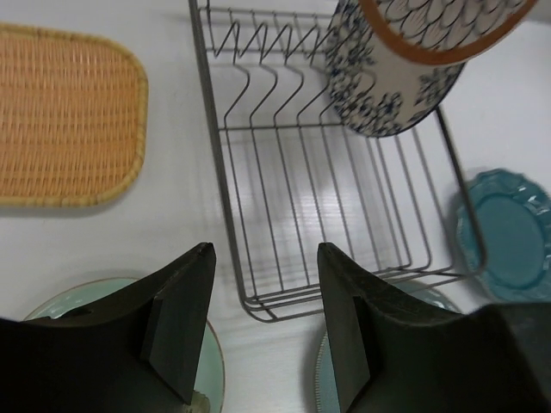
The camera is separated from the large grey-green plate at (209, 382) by thirty-two centimetres.
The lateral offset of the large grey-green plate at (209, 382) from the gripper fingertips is six centimetres to the left.
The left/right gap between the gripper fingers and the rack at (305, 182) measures four centimetres to the right.
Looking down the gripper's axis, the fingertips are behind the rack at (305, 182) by twenty-one centimetres.
